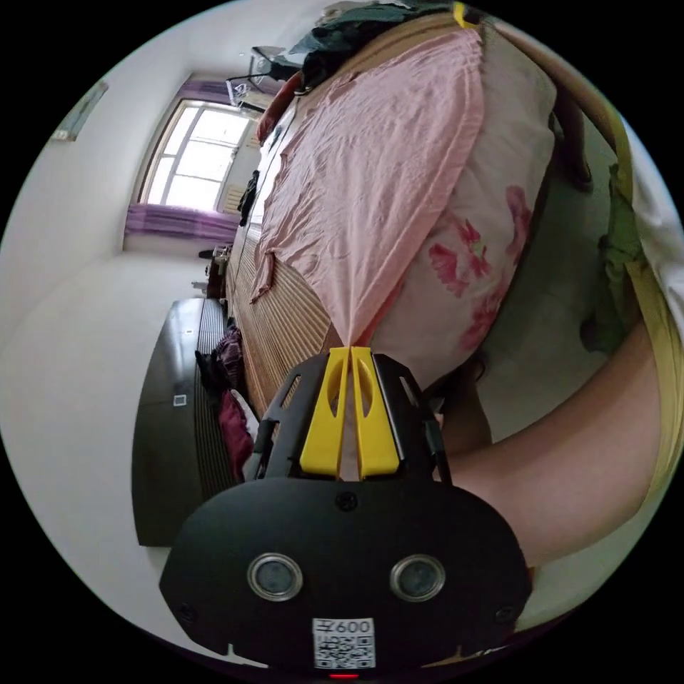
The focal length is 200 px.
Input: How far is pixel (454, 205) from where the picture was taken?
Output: That's 21.2 cm.
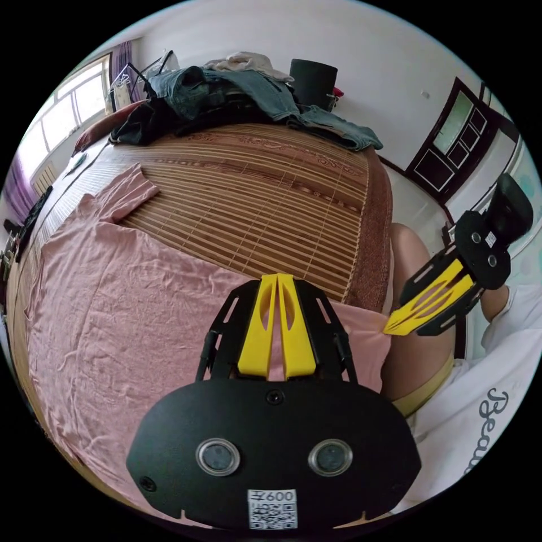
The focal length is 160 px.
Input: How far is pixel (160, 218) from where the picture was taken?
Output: That's 29.3 cm.
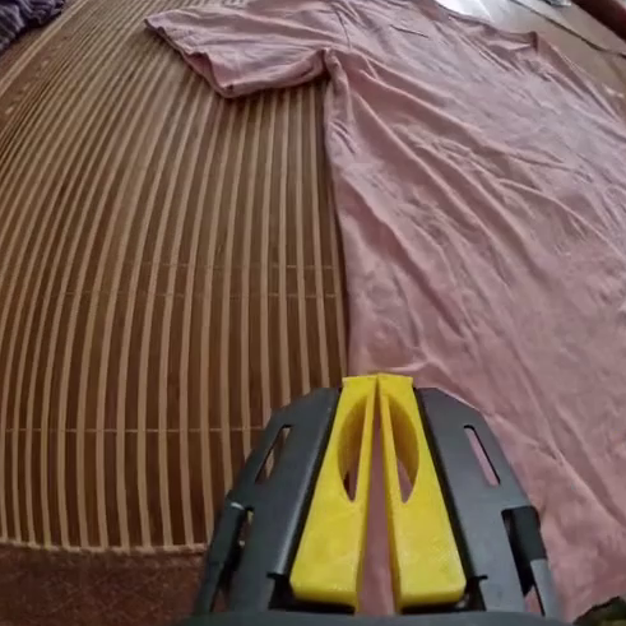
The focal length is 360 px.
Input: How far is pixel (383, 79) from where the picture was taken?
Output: That's 41.7 cm.
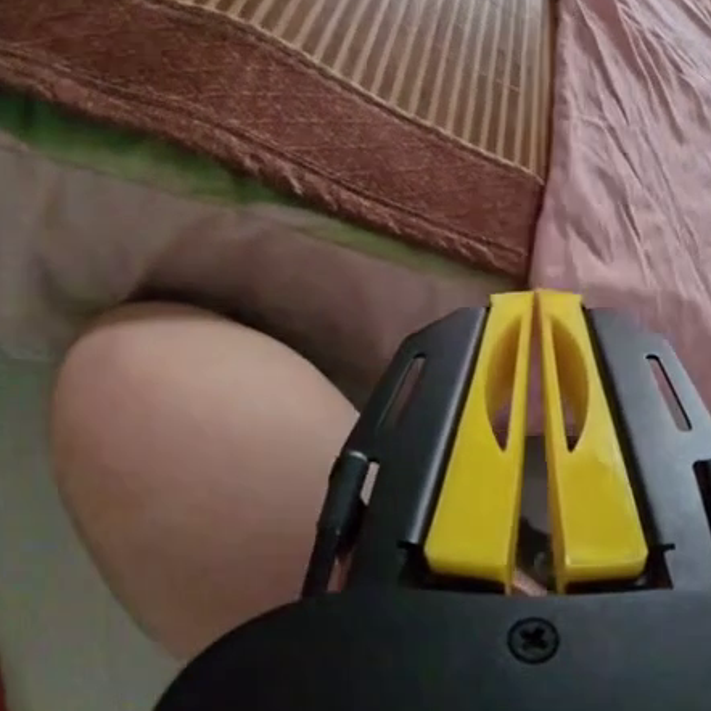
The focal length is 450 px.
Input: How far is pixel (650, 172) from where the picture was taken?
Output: That's 40.5 cm.
